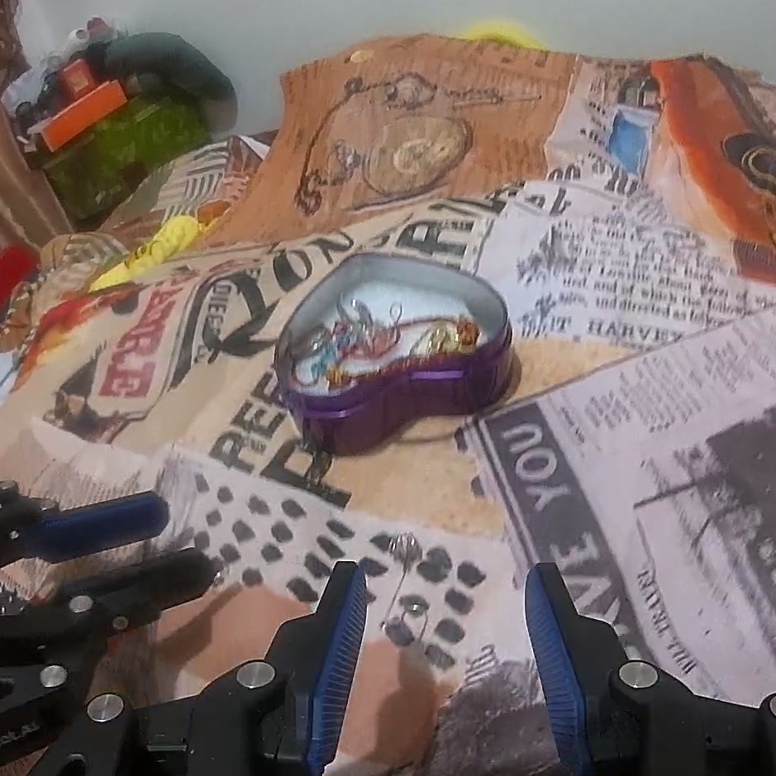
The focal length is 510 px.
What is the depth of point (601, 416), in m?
0.200
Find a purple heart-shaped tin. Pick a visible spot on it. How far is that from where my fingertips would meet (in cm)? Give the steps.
Where the fingertips would meet: pixel (443, 593), depth ~ 12.9 cm
Purple heart-shaped tin: pixel (393, 340), depth ~ 21.4 cm
Forward = object depth - fingertip depth = 21.4 - 12.9 = 8.5 cm
Right of the fingertips ~ -2.0 cm
Down from the fingertips ~ -8.4 cm
Distance = sqrt(forward**2 + right**2 + down**2) = sqrt(8.5**2 + (-2.0)**2 + (-8.4)**2) = 12.1 cm
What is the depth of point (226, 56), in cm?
116.9
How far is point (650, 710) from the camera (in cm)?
6.8
